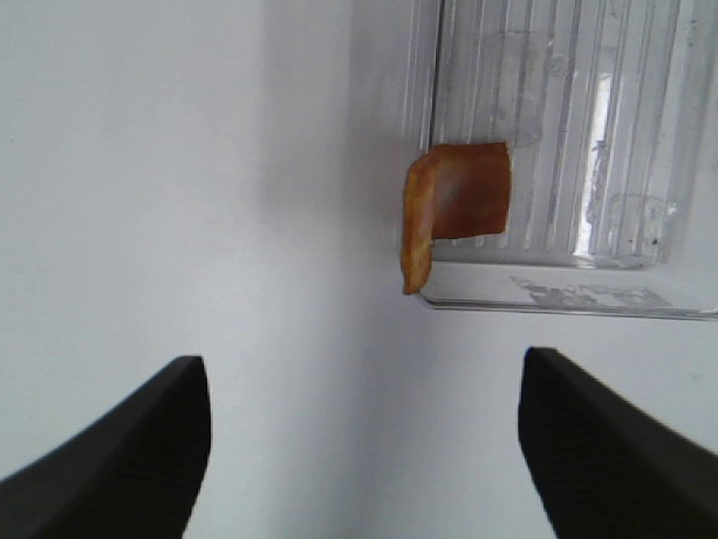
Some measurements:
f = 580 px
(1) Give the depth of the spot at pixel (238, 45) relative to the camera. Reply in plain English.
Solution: From where the picture was taken, the spot at pixel (238, 45) is about 24.3 cm away.
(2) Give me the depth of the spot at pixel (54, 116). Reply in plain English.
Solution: The depth of the spot at pixel (54, 116) is 24.4 cm.
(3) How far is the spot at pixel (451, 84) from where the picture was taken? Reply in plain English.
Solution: The depth of the spot at pixel (451, 84) is 25.4 cm.
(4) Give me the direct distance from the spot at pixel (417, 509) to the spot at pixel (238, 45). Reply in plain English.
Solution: The distance of the spot at pixel (417, 509) from the spot at pixel (238, 45) is about 24.2 cm.
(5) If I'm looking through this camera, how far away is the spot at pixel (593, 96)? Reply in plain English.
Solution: The camera is separated from the spot at pixel (593, 96) by 26.0 cm.
